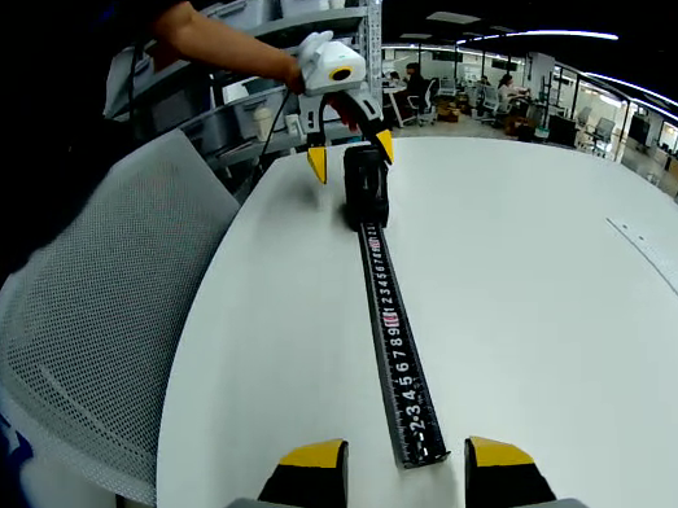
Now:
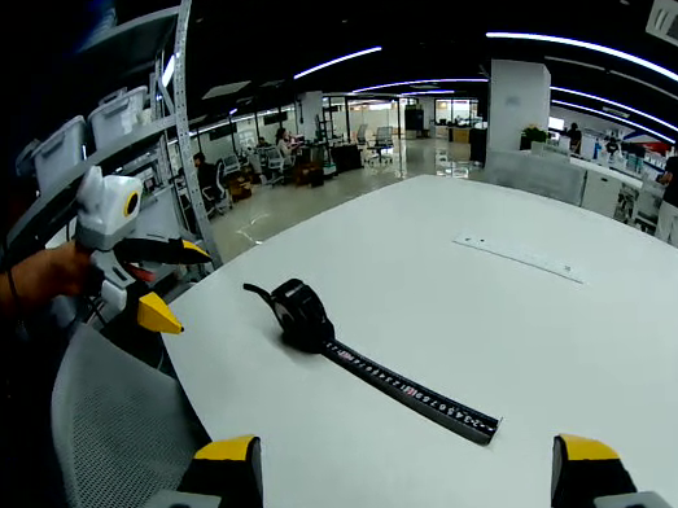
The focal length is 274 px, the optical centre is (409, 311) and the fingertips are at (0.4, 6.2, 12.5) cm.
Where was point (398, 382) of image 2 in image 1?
[390, 302]
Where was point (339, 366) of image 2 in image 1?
[360, 253]
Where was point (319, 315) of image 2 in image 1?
[375, 187]
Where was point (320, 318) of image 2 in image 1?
[375, 191]
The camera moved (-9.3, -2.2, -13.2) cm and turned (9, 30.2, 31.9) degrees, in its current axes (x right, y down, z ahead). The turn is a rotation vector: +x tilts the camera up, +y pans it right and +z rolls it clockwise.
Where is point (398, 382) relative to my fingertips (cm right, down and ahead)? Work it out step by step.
In image 1: (390, 302)
Lens distortion: small
Corrected for the turn = (390, 302) rotated by (-9, -30.2, -31.9) degrees = (242, 406)
Disparity in x = 242 - 398 = -156 px
Pixels from centre = 242 - 409 = -167 px
Depth = (focal length * move right - pixels from centre * move ahead) / disparity = (274 * (-9.3) - (-167) * (-13.2)) / (-156) = (-2548.2 - 2204.4) / (-156) = -4752.6 / (-156) = 30.5 cm
Right of the camera: about -1.2 cm
Down from the camera: about 8.1 cm
Offset = (right, down, depth) - fingertips = (-1.2, 8.1, 30.5) - (0.4, 6.2, 12.5) = (-1.6, 1.9, 18.0) cm
Is that point where the fingertips would close? no
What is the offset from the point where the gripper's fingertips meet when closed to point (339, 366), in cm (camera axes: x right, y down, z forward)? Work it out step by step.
In image 1: (360, 253)
Lens distortion: small
Corrected for the turn = (360, 253) rotated by (-9, -30.2, -31.9) degrees = (166, 378)
Disparity in x = 166 - 339 = -173 px
Pixels from centre = 166 - 409 = -243 px
Depth = (focal length * move right - pixels from centre * move ahead) / disparity = (274 * (-9.3) - (-243) * (-13.2)) / (-173) = (-2548.2 - 3207.6) / (-173) = -5755.8 / (-173) = 33.3 cm
Right of the camera: about -8.9 cm
Down from the camera: about 6.9 cm
Offset = (right, down, depth) - fingertips = (-8.9, 6.9, 33.3) - (0.4, 6.2, 12.5) = (-9.3, 0.7, 20.8) cm
Is that point where the fingertips would close? no
